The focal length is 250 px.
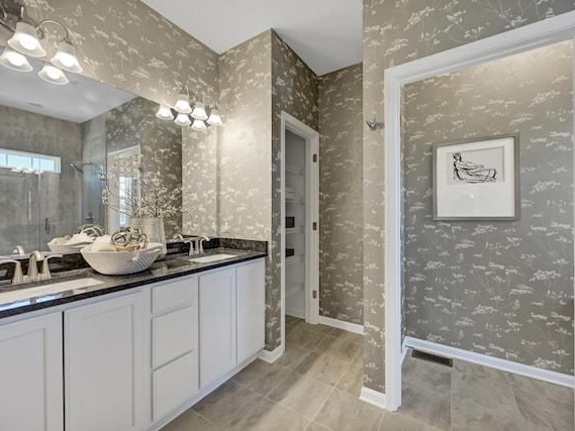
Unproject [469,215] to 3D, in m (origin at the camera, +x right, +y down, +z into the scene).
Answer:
(1.52, 0.00, 2.15)

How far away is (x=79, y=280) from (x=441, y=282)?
2.67 metres

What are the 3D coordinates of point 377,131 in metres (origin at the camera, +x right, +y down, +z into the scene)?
(0.59, -0.55, 1.67)

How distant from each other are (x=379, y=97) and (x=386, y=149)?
0.37 meters

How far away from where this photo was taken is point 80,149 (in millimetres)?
1552

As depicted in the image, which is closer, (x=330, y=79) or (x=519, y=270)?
(x=519, y=270)

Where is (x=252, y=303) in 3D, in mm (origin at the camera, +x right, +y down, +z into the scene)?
(-294, 717, 2024)

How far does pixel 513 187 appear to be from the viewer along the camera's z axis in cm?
200

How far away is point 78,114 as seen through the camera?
60.8 inches

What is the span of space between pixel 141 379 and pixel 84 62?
1.93 metres

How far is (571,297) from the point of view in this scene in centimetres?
185

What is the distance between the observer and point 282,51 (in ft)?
7.43

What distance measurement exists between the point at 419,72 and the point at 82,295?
2.11 metres

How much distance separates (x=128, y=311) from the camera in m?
1.22

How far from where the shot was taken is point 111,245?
144 cm

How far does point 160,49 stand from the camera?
1974 millimetres

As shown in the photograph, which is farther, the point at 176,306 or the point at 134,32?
the point at 134,32

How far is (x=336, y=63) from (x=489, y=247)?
2.25 m

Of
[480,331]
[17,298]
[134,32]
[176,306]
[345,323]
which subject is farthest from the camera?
[345,323]

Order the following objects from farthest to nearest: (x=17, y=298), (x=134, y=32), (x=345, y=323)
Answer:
1. (x=345, y=323)
2. (x=134, y=32)
3. (x=17, y=298)

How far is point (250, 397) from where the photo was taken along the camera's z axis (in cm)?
171

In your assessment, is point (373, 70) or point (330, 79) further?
point (330, 79)

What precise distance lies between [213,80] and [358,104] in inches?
58.4
